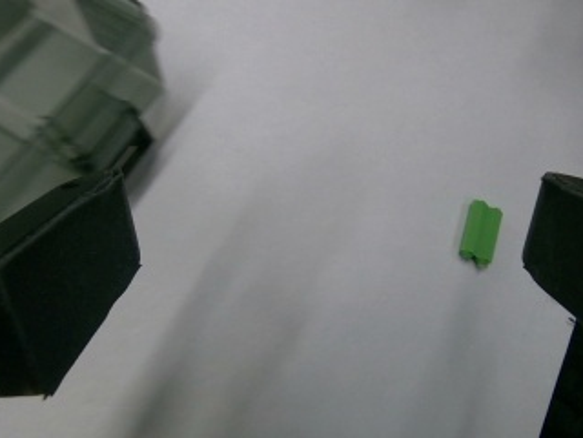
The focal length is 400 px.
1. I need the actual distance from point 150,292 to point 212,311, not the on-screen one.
23 millimetres
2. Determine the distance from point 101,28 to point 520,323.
199 millimetres
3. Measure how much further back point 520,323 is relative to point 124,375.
22 millimetres
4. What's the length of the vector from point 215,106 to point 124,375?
107 millimetres
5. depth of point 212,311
143 millimetres
